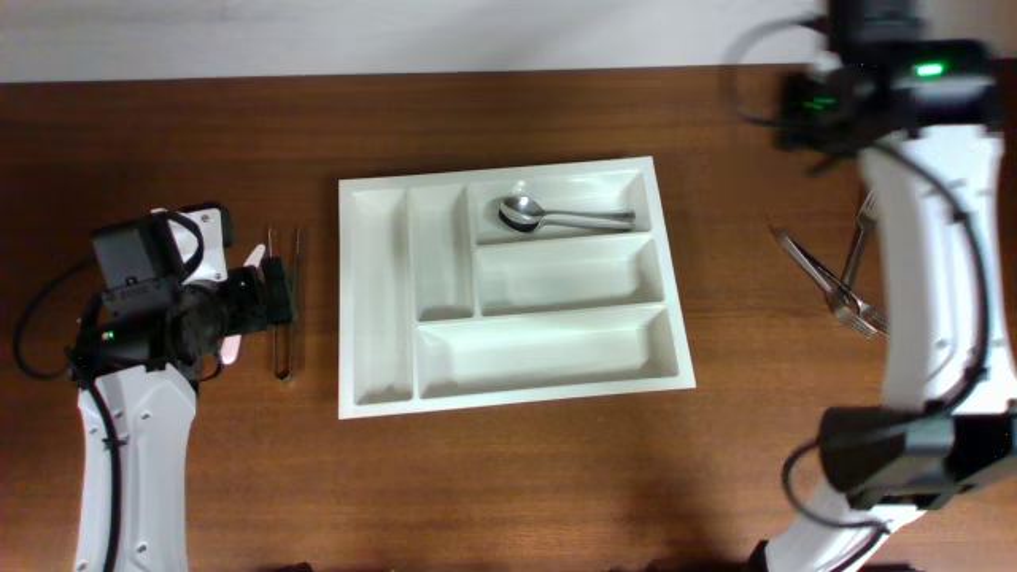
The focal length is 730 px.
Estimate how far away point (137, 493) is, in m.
0.447
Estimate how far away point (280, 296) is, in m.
0.720
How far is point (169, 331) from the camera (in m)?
0.528
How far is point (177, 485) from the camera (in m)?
0.482
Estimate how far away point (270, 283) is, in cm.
71.7
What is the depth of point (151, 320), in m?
0.533
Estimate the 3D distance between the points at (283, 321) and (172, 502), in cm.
27.9
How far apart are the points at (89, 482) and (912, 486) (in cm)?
53.8
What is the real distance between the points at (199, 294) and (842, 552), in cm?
58.5
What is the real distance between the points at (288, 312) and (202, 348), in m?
0.156
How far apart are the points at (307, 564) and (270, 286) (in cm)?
27.6
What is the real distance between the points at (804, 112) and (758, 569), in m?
0.434
